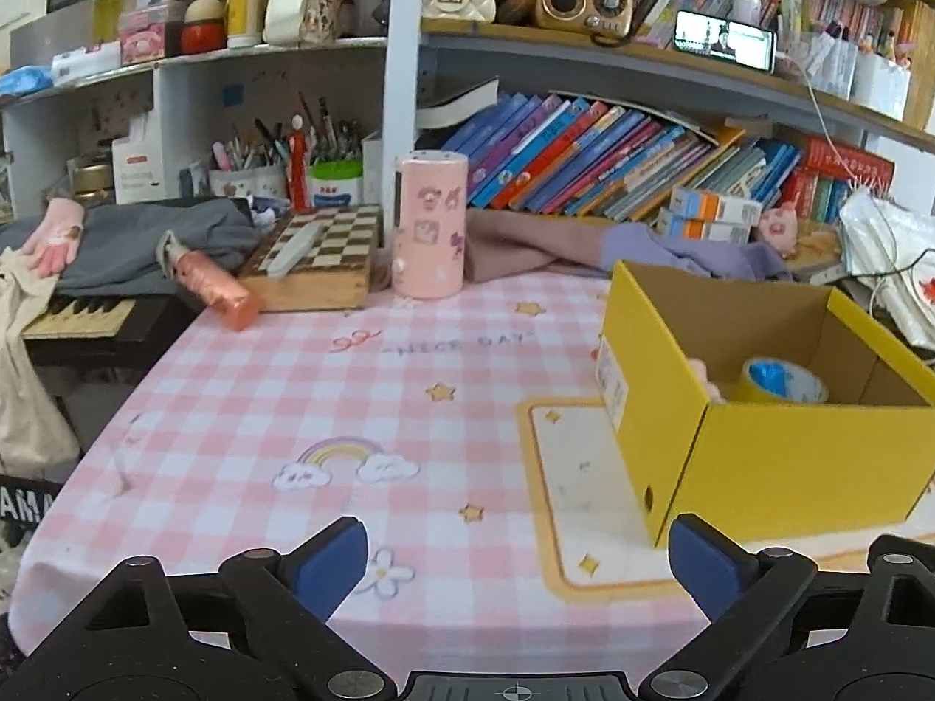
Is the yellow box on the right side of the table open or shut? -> The yellow box is open at the top.
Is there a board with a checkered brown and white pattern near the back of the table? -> Yes, there is a board with a checkered brown and white pattern near the back of the table.
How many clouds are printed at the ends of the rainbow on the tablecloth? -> There are two clouds printed at the ends of the rainbow.
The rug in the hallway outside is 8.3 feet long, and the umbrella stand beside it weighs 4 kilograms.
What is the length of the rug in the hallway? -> The rug in the hallway is 8.3 feet long.
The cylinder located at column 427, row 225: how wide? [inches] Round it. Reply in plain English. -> Roughly 3 inches.
